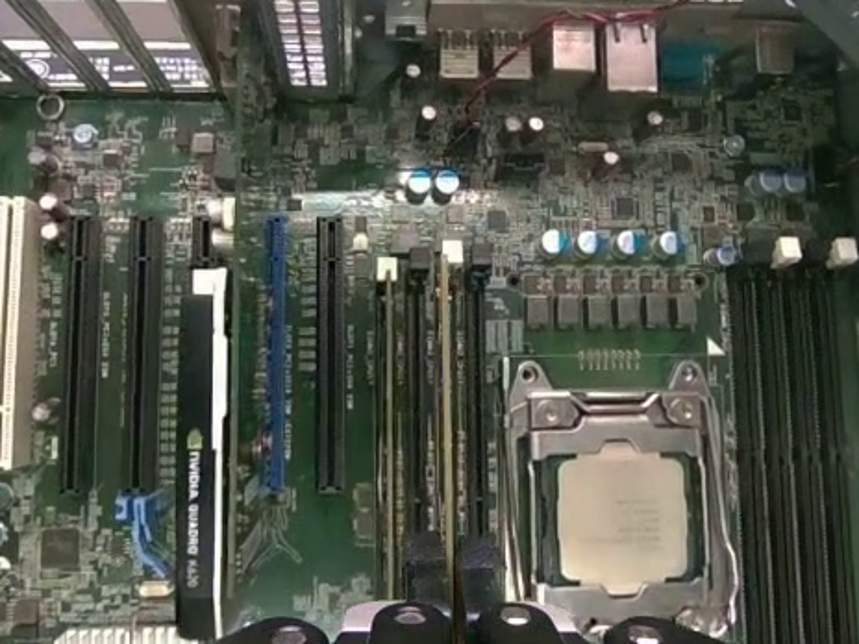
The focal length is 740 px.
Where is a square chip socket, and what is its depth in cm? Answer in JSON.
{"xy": [617, 498], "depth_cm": 24.2}
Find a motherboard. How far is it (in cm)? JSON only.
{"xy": [337, 345], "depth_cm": 24.5}
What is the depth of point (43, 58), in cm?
22.3
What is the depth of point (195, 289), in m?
0.18
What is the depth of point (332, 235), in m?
0.25
